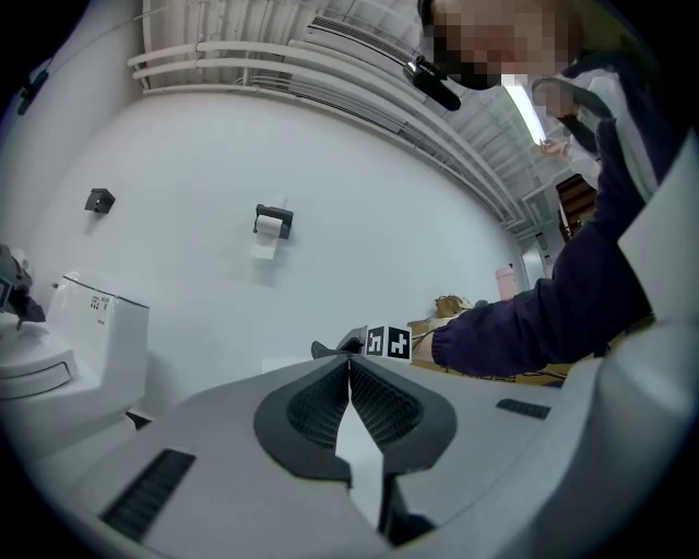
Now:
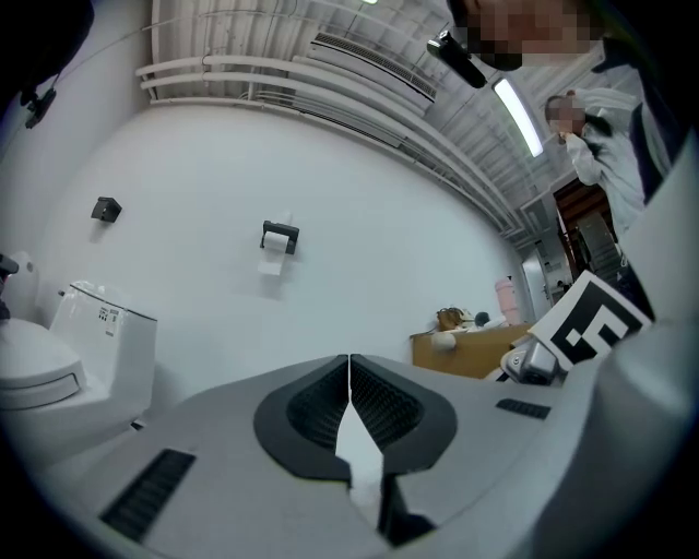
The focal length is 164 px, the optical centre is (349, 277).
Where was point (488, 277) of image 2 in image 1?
[488, 267]
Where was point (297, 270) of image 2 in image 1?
[292, 255]
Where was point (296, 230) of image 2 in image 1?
[290, 214]
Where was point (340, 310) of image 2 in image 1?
[335, 297]
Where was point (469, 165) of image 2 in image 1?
[470, 153]
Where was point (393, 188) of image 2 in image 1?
[392, 173]
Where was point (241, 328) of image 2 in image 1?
[234, 315]
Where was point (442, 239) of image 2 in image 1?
[442, 227]
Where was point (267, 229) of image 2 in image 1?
[259, 213]
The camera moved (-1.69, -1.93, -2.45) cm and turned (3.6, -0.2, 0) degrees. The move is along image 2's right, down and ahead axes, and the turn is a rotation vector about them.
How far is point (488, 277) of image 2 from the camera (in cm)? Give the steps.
Same point in image 1: (488, 267)
Lens distortion: too large to triangulate
Depth by eye ≈ 172.6 cm
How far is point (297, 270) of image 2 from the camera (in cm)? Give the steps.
Same point in image 1: (292, 255)
Lens distortion: small
Corrected for the turn = (292, 255) rotated by (-3.6, 0.2, 0) degrees = (293, 265)
Parallax in y = 265 − 270 = -5 px, too small to triangulate
Depth by eye ≈ 77.4 cm
